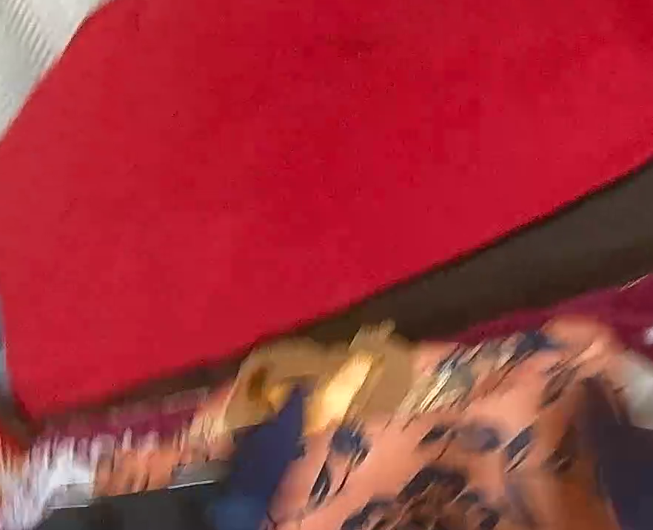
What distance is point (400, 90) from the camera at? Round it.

Roughly 33 cm.

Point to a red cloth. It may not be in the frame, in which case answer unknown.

(374, 71)

